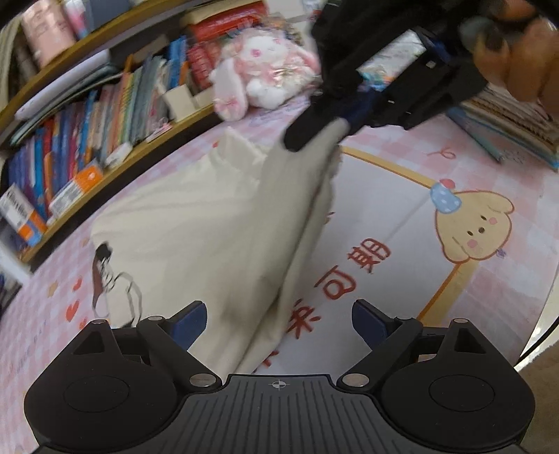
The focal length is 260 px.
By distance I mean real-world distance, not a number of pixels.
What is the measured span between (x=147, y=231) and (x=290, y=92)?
373mm

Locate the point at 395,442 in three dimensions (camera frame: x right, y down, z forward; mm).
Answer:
(22, 39, 35)

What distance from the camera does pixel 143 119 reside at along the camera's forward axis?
489mm

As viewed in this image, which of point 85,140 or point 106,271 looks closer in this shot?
point 106,271

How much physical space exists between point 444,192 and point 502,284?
105 millimetres

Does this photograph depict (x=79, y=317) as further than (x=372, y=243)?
Yes

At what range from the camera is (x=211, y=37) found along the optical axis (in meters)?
0.462

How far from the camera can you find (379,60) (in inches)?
15.99

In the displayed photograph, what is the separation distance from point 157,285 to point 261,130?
0.308 m

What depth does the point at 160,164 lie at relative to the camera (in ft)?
1.552

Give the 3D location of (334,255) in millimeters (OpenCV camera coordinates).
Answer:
(43, 11, 203)

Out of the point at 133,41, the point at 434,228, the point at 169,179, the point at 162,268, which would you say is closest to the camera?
the point at 434,228

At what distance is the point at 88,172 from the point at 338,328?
56.3cm

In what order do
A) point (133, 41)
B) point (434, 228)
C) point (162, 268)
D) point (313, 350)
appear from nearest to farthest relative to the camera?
point (313, 350) → point (434, 228) → point (162, 268) → point (133, 41)

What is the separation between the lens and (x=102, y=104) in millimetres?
426

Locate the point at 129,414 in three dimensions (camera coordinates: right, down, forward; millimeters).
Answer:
(-34, 39, 41)

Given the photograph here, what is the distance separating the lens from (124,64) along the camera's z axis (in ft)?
1.366

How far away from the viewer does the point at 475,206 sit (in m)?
0.185

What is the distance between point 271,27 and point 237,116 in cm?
28.0

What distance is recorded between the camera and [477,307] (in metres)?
0.135

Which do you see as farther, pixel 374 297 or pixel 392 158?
pixel 392 158

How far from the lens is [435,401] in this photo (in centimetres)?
4.3

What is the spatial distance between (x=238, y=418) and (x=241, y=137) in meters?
0.320
